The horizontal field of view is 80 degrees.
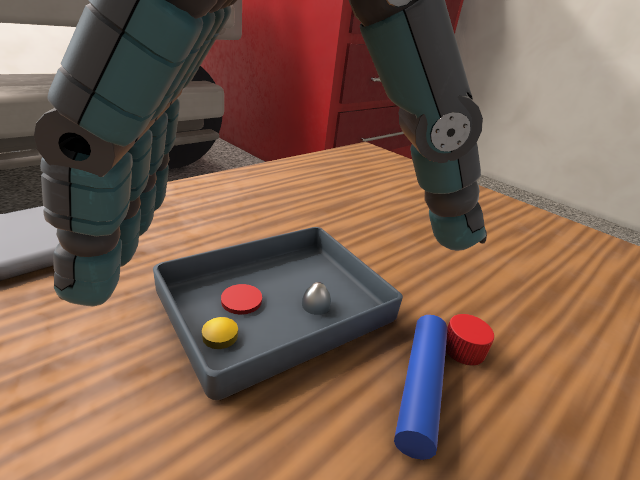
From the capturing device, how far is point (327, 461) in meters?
0.288

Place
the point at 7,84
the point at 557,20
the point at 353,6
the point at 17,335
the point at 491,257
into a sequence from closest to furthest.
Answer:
the point at 353,6
the point at 17,335
the point at 491,257
the point at 7,84
the point at 557,20

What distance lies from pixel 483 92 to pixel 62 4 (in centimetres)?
313.5

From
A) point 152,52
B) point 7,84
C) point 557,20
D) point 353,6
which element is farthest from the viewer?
point 557,20

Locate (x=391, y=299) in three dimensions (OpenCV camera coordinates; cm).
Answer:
(8.0, 6.7, 42.8)

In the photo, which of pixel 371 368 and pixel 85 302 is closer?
pixel 85 302

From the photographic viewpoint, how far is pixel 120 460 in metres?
0.272

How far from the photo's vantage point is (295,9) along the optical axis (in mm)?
2546

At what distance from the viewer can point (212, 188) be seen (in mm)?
669

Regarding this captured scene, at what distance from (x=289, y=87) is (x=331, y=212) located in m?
2.422

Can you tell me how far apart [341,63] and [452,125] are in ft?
8.399

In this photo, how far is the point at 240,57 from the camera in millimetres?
3099

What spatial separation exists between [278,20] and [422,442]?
2957 mm

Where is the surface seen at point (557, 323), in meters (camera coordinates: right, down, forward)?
(0.286, 0.100, 0.460)

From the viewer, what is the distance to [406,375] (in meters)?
0.366

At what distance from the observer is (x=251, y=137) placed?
3312 millimetres

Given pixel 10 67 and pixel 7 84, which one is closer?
pixel 7 84

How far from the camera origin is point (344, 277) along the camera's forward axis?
48.0 centimetres

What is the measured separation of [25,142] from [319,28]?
1.801 meters

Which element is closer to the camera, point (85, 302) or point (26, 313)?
point (85, 302)

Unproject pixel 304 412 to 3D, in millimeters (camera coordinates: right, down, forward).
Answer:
(-13, 144, 321)

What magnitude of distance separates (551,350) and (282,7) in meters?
2.837

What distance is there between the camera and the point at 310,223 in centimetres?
60.2
